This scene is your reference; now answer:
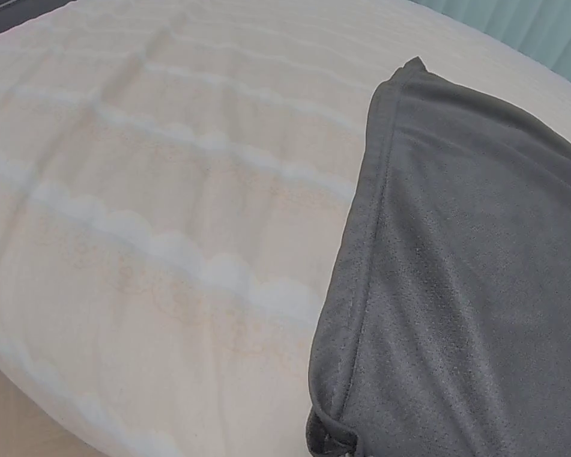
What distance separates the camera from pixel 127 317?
0.12m

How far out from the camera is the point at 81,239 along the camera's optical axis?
139mm

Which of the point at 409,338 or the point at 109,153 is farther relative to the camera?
the point at 109,153

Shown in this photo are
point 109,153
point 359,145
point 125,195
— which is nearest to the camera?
point 125,195

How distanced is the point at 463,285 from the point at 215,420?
0.12 m

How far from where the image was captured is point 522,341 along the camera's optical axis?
115mm

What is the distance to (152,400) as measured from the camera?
10.1cm

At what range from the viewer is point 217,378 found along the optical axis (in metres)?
0.10

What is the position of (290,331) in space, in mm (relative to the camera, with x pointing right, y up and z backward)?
(1, -39, -115)

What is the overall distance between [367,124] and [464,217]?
0.10 m

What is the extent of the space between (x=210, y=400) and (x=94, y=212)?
0.11 m

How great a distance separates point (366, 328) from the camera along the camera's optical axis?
113mm

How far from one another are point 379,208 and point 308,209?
0.04 meters

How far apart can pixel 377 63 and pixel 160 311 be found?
339mm

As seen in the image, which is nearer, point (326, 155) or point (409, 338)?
point (409, 338)

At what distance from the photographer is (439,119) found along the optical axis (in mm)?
243

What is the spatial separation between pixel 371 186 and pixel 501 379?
119 mm

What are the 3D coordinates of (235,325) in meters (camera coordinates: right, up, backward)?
(-0.020, -0.036, -0.116)

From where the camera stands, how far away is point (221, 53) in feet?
0.96

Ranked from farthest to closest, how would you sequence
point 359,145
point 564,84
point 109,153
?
point 564,84
point 359,145
point 109,153

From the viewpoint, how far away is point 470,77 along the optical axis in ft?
1.26

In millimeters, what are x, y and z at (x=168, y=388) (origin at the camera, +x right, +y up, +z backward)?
(-45, -55, -103)

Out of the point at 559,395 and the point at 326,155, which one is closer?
the point at 559,395
